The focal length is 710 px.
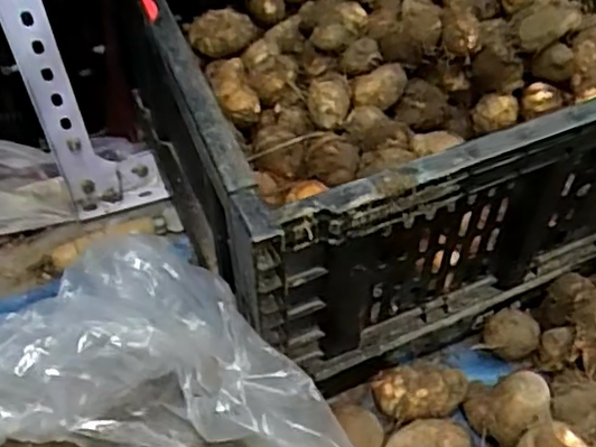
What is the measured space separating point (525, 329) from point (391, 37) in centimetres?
26.3

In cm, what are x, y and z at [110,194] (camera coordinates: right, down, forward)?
(-18.1, -2.8, 70.5)

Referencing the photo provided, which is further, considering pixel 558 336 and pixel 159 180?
pixel 159 180

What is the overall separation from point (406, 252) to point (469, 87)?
209mm

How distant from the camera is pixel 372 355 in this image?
51.3 cm

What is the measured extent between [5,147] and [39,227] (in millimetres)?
235

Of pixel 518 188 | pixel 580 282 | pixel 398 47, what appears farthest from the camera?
pixel 398 47

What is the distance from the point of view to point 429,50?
57.5 centimetres

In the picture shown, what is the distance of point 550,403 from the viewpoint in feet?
1.476

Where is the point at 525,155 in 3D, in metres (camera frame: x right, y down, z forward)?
(0.127, -0.038, 0.387)

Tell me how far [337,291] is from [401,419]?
0.114 m

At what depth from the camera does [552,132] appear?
38.5 cm

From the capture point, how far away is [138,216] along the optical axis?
26.82 inches

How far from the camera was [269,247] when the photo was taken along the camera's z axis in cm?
36.4

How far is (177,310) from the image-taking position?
0.505 m

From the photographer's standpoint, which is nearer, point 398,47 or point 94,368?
point 94,368

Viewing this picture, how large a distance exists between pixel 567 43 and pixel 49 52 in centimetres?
42.5

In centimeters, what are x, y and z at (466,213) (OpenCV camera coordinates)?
(10.7, -0.6, 44.4)

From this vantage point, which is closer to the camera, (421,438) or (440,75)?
(421,438)

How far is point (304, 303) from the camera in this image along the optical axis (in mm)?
438

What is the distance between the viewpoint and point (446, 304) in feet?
1.720

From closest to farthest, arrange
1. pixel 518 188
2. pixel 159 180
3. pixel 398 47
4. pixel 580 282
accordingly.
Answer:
pixel 518 188
pixel 580 282
pixel 398 47
pixel 159 180

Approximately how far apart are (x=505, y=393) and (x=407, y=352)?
9.0 centimetres
